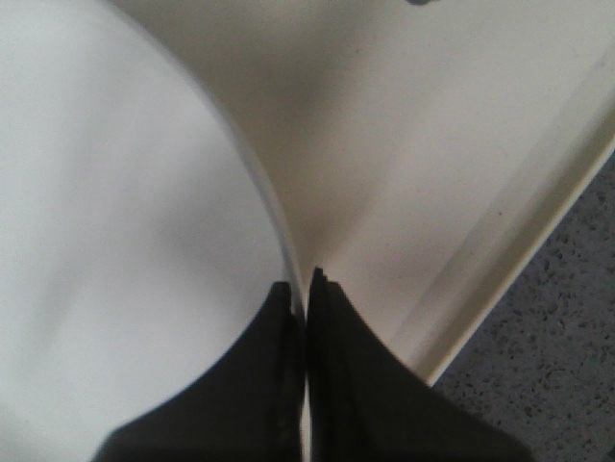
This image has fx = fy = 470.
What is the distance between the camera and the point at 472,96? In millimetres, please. 170 millimetres
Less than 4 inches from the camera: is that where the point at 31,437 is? no
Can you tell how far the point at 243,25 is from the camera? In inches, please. 6.8 inches
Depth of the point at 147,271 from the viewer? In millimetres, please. 179 millimetres
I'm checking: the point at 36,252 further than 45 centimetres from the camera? no
